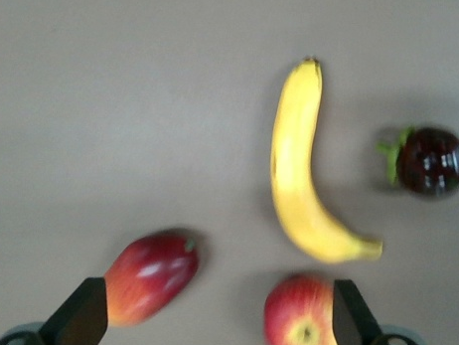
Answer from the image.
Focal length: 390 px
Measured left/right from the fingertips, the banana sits 2.6 inches to the right.
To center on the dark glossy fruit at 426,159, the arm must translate right.
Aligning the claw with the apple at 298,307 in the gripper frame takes 2.2 inches to the right and 3.1 inches down.
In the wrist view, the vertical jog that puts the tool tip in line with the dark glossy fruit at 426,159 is 1.8 inches up.
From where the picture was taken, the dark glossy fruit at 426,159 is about 12.1 inches away.
